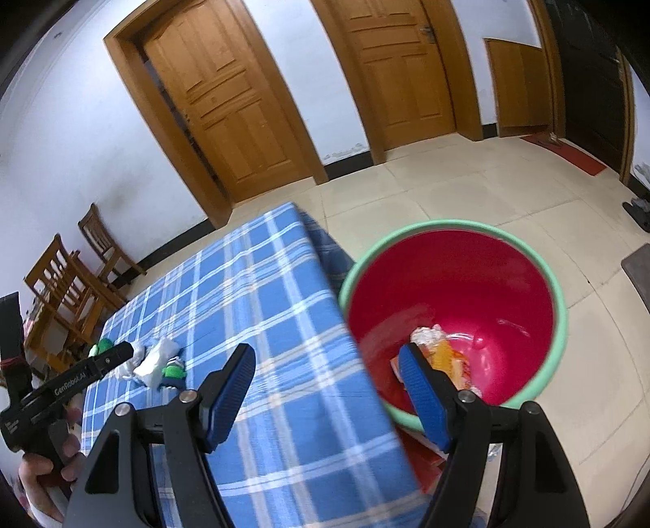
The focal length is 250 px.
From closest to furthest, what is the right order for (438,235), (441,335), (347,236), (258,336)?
1. (258,336)
2. (438,235)
3. (441,335)
4. (347,236)

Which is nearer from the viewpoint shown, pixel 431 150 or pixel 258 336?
pixel 258 336

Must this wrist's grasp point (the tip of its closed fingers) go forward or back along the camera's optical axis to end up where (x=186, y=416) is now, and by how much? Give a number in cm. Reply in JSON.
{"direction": "back", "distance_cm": 6.6}

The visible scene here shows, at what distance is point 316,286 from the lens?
0.853 ft

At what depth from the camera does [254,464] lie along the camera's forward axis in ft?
0.509

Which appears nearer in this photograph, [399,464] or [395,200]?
[399,464]

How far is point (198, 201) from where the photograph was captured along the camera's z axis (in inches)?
66.52

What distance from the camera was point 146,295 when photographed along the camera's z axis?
424 mm

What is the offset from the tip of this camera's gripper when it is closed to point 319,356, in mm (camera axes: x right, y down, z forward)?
(-6, 26, 75)

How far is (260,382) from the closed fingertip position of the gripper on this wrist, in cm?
11.1

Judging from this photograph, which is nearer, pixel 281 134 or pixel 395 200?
pixel 395 200

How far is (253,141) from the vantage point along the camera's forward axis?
1653 millimetres

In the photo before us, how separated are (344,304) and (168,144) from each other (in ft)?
6.035

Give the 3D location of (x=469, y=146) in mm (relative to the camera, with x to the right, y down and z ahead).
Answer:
(1095, -1038, 1459)

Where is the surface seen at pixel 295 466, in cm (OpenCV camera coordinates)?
(-2.2, 13.5, 14.6)

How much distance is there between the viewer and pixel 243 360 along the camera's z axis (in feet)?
0.332

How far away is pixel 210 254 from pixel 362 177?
1.412m

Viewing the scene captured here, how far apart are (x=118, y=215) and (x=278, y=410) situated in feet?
7.822

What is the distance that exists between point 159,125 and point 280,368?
74.47 inches

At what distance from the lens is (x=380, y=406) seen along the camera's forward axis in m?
0.159

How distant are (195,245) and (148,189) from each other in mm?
640

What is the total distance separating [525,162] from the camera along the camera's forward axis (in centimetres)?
113.3

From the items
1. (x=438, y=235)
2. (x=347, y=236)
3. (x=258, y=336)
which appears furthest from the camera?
(x=347, y=236)

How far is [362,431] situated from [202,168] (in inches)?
82.86

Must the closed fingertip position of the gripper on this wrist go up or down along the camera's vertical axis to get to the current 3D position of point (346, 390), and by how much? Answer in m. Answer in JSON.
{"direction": "down", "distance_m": 0.045}

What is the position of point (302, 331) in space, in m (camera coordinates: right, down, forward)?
(-0.022, 0.046, 0.229)

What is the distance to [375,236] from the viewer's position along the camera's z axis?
3.760ft
